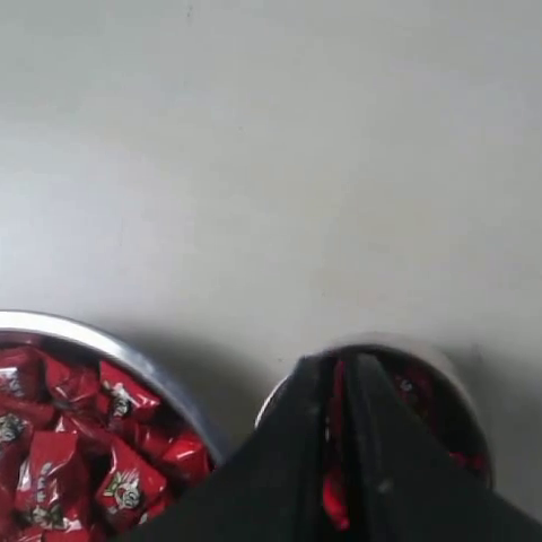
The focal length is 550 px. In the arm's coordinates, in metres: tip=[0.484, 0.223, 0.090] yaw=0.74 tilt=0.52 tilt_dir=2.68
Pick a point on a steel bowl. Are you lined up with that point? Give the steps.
Steel bowl: pixel (3, 328)
Where the gripper would land: (386, 358)
Offset right in the image ≈ -0.146 m
Offset up in the image ≈ 0.010 m
Image right, in the arm's axes = (cos(yaw), sin(yaw)) = (cos(0.74), sin(0.74)) = (0.738, 0.674)
Image up, in the arm's axes = (-sin(yaw), cos(yaw)) = (-0.674, 0.738)
Move = offset right * image right + offset up * image up = -0.146 * (0.738, 0.674) + 0.010 * (-0.674, 0.738) = (-0.114, -0.091) m
Goal = tip + move = (0.484, 0.223) + (-0.114, -0.091) = (0.370, 0.132) m
Distance to move = sqrt((-0.114)^2 + (-0.091)^2) = 0.146 m
Lined up (within 0.02 m)? 0.146 >= 0.02, so no
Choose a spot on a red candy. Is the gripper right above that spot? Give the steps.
Red candy: pixel (133, 484)
Where the gripper would land: (386, 358)
Offset right in the image ≈ -0.095 m
Offset up in the image ≈ -0.049 m
Image right, in the arm's axes = (cos(yaw), sin(yaw)) = (cos(0.74), sin(0.74)) = (0.738, 0.674)
Image up, in the arm's axes = (-sin(yaw), cos(yaw)) = (-0.674, 0.738)
Move = offset right * image right + offset up * image up = -0.095 * (0.738, 0.674) + (-0.049) * (-0.674, 0.738) = (-0.037, -0.100) m
Goal = tip + move = (0.484, 0.223) + (-0.037, -0.100) = (0.447, 0.123) m
Distance to move = sqrt((-0.037)^2 + (-0.100)^2) = 0.107 m
Lined up (within 0.02 m)? 0.107 >= 0.02, so no
